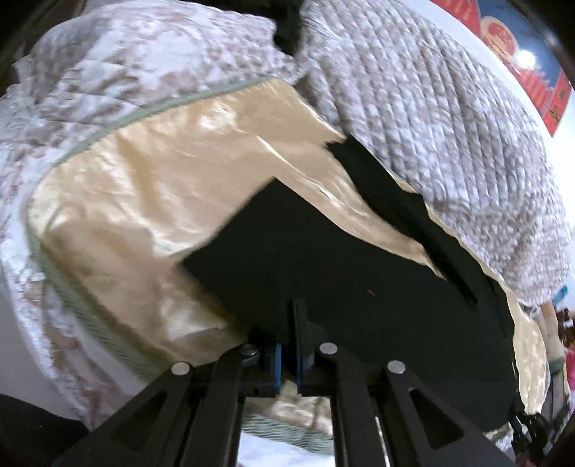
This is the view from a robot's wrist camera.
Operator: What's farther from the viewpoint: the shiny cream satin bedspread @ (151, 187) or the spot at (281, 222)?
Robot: The spot at (281, 222)
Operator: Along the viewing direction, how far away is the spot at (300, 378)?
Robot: 68 millimetres
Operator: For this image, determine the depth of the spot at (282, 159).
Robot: 236 millimetres
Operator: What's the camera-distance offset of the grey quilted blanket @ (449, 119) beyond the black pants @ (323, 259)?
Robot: 178 millimetres
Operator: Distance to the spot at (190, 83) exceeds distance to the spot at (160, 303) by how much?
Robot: 79 millimetres
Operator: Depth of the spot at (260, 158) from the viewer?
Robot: 214 millimetres
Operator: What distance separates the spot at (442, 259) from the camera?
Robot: 246 millimetres
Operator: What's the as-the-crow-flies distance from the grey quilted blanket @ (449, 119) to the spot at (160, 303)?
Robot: 621 millimetres
